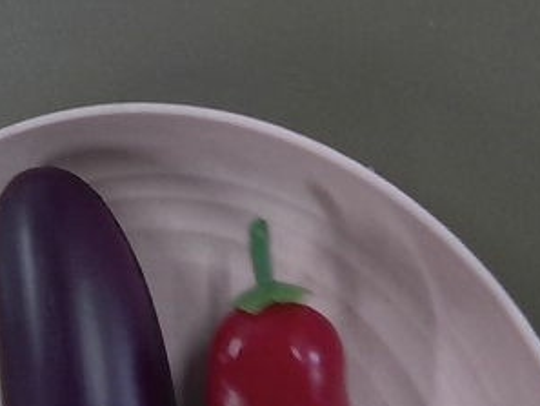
I need to know if the point at (324, 370) is closer than 9 cm to the camera.
No
am i right that the point at (131, 388) is further from camera than the point at (184, 10)
No
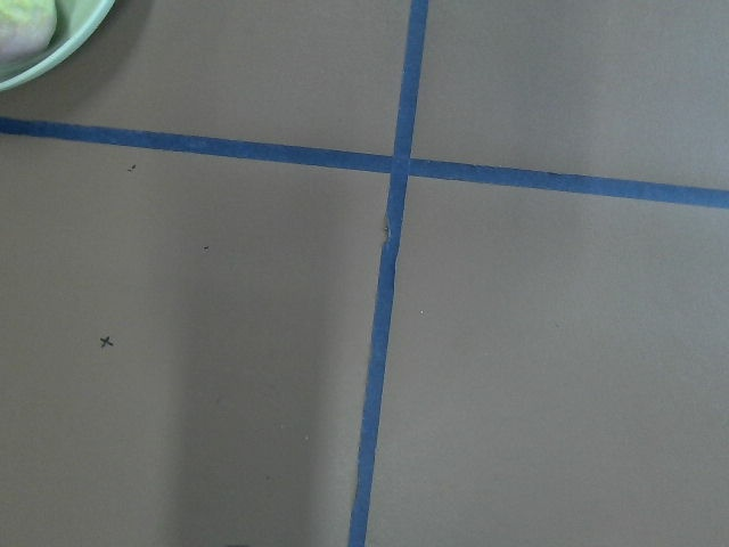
I need to know if the point at (80, 341) is closer than 60 cm to the camera.
Yes
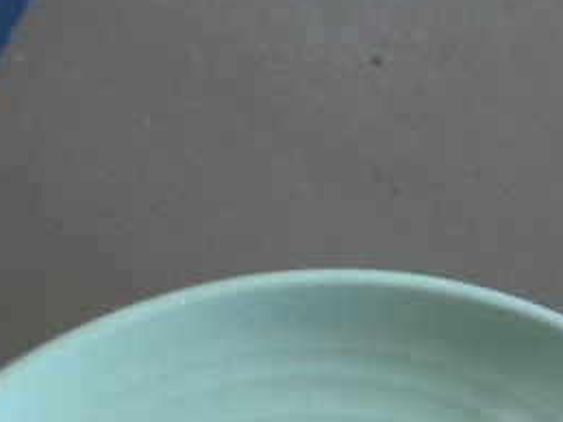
I need to know if the point at (372, 307) is closer than 10 cm to the camera.
No
